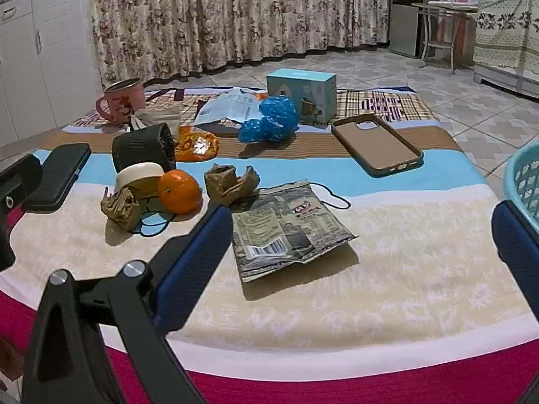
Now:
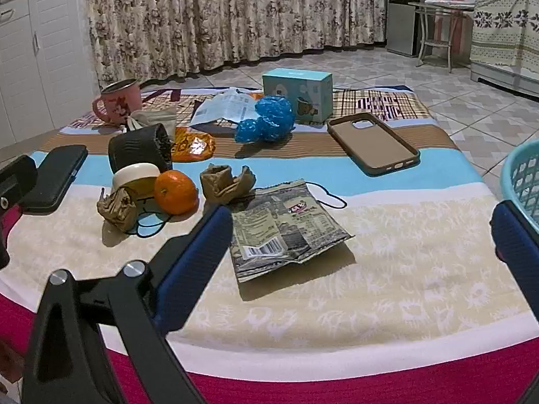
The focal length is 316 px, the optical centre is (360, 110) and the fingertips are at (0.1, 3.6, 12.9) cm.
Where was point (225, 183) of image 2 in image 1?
[230, 183]
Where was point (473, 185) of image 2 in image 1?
[476, 186]
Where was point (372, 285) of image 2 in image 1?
[375, 286]
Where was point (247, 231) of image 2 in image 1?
[251, 231]
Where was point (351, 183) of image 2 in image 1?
[355, 184]
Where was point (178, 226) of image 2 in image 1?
[181, 225]
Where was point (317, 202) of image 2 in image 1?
[321, 202]
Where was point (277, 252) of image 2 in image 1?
[281, 252]
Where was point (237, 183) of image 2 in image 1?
[241, 183]
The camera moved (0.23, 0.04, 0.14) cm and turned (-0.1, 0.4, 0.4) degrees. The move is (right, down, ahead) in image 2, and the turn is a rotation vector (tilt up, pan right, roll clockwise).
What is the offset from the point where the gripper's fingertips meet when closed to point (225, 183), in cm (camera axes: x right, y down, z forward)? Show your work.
In image 1: (230, 183)
Lens distortion: too large to triangulate
Depth ≈ 27.9 cm
Right of the camera ≈ -13.0 cm
Down from the camera ≈ 7.1 cm
From the fingertips = (right, down, depth) - fingertips = (-13.0, 7.1, 27.9) - (0.1, 3.6, 12.9) = (-13.1, 3.5, 15.0) cm
Is that point where the fingertips would close? no
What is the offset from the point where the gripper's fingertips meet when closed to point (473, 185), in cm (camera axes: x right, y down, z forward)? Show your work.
In image 1: (476, 186)
Lens distortion: small
With the camera's turn undone = (476, 186) rotated by (0.1, -0.4, -0.4) degrees = (474, 184)
Parallax in x = 474 - 473 = 1 px, too small to triangulate
Depth ≈ 34.3 cm
Right of the camera ≈ 13.1 cm
Down from the camera ≈ 8.7 cm
From the fingertips = (right, down, depth) - fingertips = (13.1, 8.7, 34.3) - (0.1, 3.6, 12.9) = (13.0, 5.1, 21.4) cm
Is that point where the fingertips would close? no
